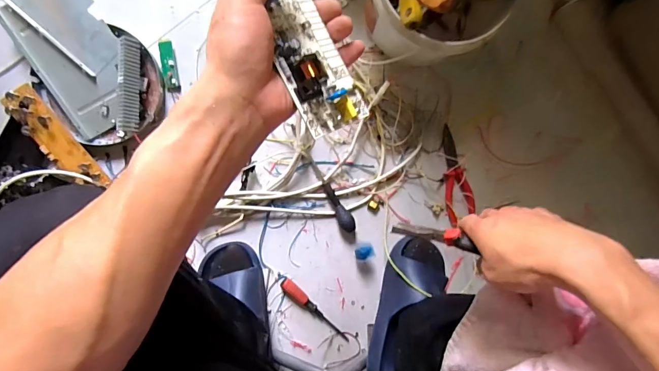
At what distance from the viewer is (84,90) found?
2.135 ft

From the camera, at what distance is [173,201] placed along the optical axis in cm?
24.3

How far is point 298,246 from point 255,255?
0.082m

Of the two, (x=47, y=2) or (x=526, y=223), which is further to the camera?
(x=47, y=2)

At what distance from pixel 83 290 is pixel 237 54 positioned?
0.551 ft

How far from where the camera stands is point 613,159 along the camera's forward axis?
76.1 centimetres

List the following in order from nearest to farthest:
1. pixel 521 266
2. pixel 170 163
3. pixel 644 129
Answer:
pixel 170 163
pixel 521 266
pixel 644 129

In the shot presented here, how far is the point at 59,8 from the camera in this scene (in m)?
0.629

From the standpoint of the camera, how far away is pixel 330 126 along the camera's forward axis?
0.995ft

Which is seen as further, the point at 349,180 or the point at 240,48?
the point at 349,180

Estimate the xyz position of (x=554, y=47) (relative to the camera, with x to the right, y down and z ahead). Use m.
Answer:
(0.446, -0.274, 0.763)

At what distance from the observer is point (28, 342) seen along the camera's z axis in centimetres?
20.1

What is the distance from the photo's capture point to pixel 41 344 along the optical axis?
8.00 inches

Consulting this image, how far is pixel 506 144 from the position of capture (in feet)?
2.477

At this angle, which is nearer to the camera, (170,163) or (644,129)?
(170,163)

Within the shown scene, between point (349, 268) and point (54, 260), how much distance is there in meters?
0.555

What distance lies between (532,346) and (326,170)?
0.434 m

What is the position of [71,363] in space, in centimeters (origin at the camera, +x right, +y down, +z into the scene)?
(-14.3, 9.9, 21.1)

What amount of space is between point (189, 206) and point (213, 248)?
47.4 cm

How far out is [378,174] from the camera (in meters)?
0.725

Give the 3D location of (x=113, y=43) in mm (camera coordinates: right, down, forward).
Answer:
(-364, -239, 649)

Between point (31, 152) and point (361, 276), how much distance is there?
0.623 metres

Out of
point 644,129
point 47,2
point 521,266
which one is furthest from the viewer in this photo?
point 644,129
